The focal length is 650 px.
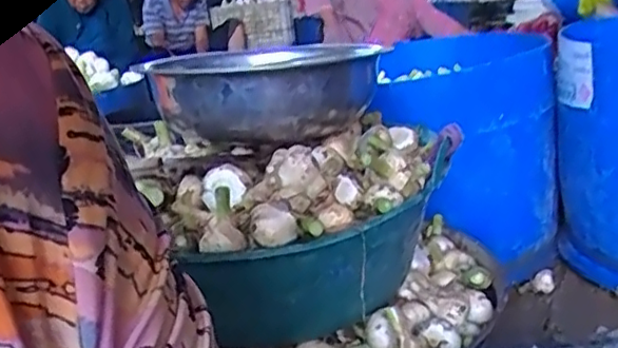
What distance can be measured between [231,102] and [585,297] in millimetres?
853

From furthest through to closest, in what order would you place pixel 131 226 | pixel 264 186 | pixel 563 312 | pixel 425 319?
pixel 563 312 > pixel 425 319 > pixel 264 186 > pixel 131 226

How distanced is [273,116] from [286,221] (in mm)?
181

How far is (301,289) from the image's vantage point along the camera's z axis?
76.2 centimetres

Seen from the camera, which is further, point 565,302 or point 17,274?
point 565,302

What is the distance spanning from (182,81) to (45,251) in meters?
0.658

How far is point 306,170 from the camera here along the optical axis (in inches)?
29.69

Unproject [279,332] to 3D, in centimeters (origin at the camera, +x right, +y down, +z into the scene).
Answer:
(-3.7, 20.0, 81.8)

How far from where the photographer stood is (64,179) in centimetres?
22.5

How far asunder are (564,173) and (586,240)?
145mm

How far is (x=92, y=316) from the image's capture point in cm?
23.0

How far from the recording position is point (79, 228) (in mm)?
225

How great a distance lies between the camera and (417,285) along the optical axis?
0.909m

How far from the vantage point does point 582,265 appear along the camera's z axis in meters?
1.342

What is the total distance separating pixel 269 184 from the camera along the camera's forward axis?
0.761 m

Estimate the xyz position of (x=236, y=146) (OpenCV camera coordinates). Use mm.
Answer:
(-97, -37, 868)

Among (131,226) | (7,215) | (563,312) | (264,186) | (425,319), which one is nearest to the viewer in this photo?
(7,215)

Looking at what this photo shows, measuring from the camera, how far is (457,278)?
1.008 m

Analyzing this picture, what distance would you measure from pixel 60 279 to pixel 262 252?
1.481ft

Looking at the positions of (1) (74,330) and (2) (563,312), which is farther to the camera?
(2) (563,312)

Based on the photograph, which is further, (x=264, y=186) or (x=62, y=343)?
(x=264, y=186)

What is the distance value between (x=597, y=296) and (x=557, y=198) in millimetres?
230

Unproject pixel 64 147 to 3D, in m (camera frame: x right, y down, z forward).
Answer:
(-0.085, -0.009, 0.227)
